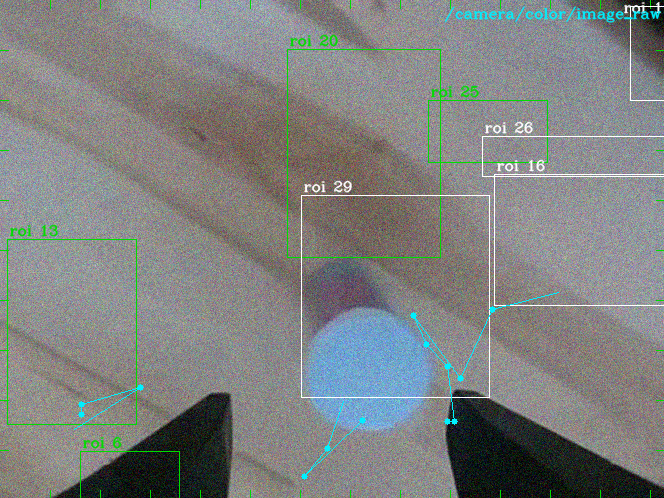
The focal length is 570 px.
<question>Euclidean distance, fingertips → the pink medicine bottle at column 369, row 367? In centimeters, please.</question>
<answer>About 1.7 centimetres straight-line.</answer>
